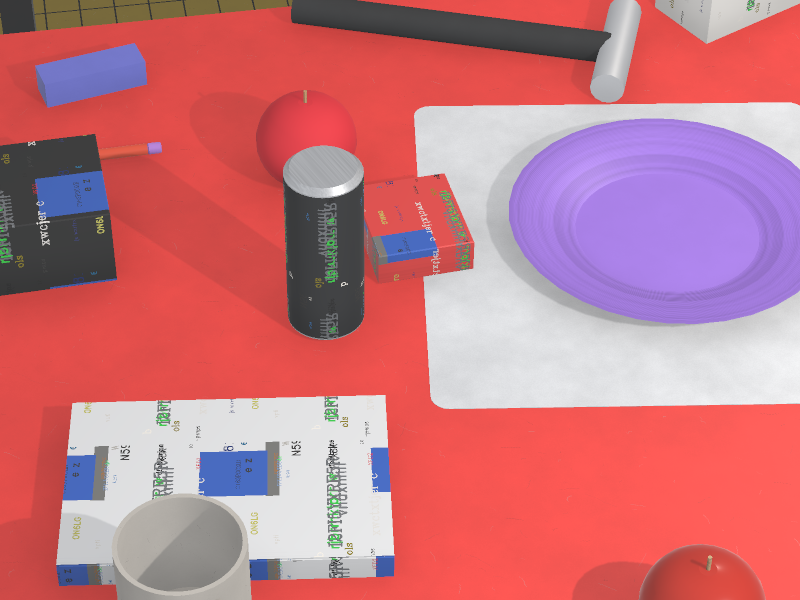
camera depth of the box @ (415, 229)	5 ft
the hammer @ (493, 33) camera distance	6 ft
the block @ (91, 75) distance to camera	5 ft
pixel (740, 169) depth from viewpoint	5 ft
